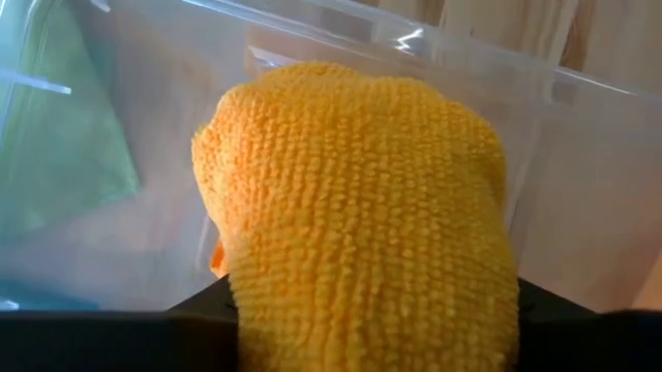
**In gripper coordinates, how is the orange towel at 362,207 offset from the fingertips, in meters? Round it.**
0.00m left, 0.03m up and 0.04m back in the gripper frame.

